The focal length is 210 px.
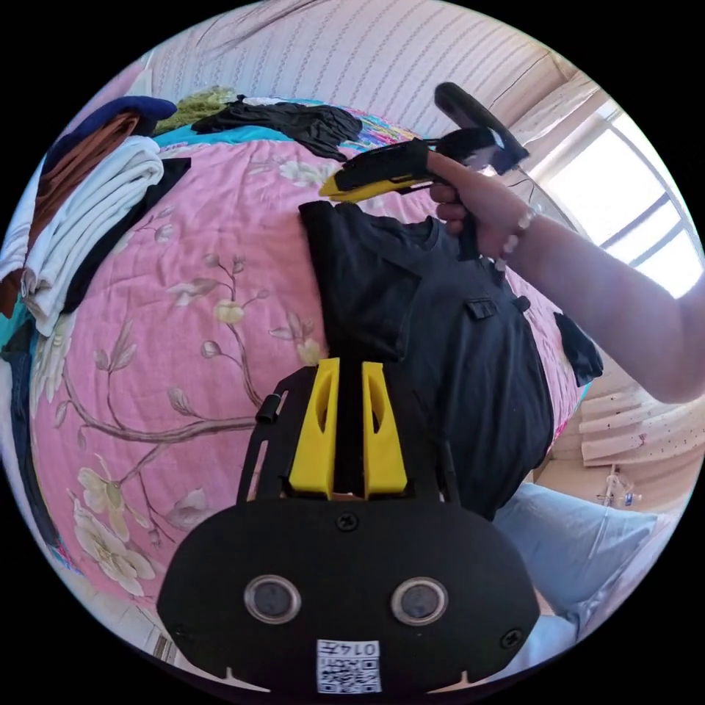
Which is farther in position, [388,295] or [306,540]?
[388,295]

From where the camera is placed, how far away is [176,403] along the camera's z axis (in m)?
0.131

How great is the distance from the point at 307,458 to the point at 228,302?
0.570 ft

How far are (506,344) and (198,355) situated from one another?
1.440 ft

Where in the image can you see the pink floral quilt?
(182,242)

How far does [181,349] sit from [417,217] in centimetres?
45.1

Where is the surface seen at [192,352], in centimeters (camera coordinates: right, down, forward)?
(-14.1, -0.6, 14.7)

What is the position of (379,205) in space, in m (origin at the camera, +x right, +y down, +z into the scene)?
(0.044, -0.289, 0.325)

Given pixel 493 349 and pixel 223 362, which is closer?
pixel 223 362

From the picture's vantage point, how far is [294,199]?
0.252m

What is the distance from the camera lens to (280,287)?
0.200m

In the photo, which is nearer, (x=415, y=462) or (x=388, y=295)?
(x=415, y=462)

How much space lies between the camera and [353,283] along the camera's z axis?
9.19 inches

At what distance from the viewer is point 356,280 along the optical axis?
23.7 cm

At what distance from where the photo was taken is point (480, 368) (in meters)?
0.271

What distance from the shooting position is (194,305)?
15.9 centimetres

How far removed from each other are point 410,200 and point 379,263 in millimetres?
254

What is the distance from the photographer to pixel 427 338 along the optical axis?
0.821ft
